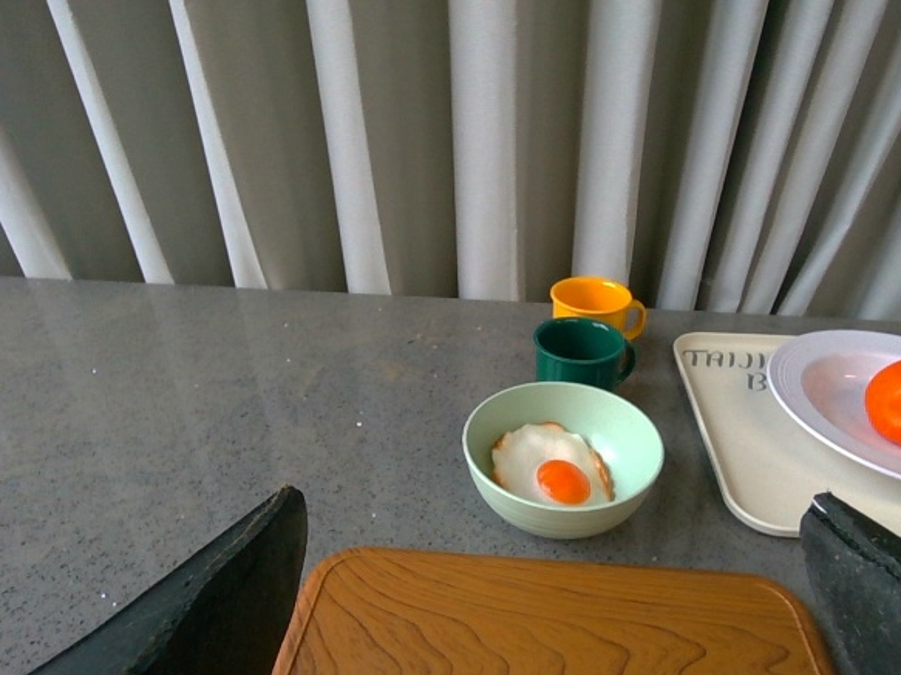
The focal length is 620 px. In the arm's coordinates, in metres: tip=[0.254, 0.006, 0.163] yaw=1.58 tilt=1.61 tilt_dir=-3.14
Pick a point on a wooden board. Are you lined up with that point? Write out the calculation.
Wooden board: pixel (410, 644)
Where the gripper would land if lowered vertically: below the picture
Error right in the picture ≈ -0.045 m
Error up in the picture ≈ 0.141 m
Picture right, in the arm's axes = (cos(yaw), sin(yaw)) = (cos(1.58), sin(1.58)) = (-0.009, 1.000)
Picture up, in the arm's axes = (-sin(yaw), cos(yaw)) = (-1.000, -0.009)
Move = error right * picture right + error up * picture up = -0.045 * (-0.009, 1.000) + 0.141 * (-1.000, -0.009) = (-0.141, -0.046) m
Goal = tip + move = (0.254, 0.006) + (-0.141, -0.046) = (0.113, -0.040) m
Distance to move = sqrt((-0.141)^2 + (-0.046)^2) = 0.148 m
Lined up (within 0.02 m)? 0.148 >= 0.02, so no
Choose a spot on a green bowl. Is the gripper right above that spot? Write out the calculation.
Green bowl: pixel (626, 439)
Where the gripper would land if lowered vertically: below the picture
Error right in the picture ≈ 0.092 m
Error up in the picture ≈ 0.281 m
Picture right, in the arm's axes = (cos(yaw), sin(yaw)) = (cos(1.58), sin(1.58)) = (-0.009, 1.000)
Picture up, in the arm's axes = (-sin(yaw), cos(yaw)) = (-1.000, -0.009)
Move = error right * picture right + error up * picture up = 0.092 * (-0.009, 1.000) + 0.281 * (-1.000, -0.009) = (-0.282, 0.089) m
Goal = tip + move = (0.254, 0.006) + (-0.282, 0.089) = (-0.028, 0.095) m
Distance to move = sqrt((-0.282)^2 + 0.089^2) = 0.296 m
Lined up (within 0.02 m)? 0.296 >= 0.02, so no
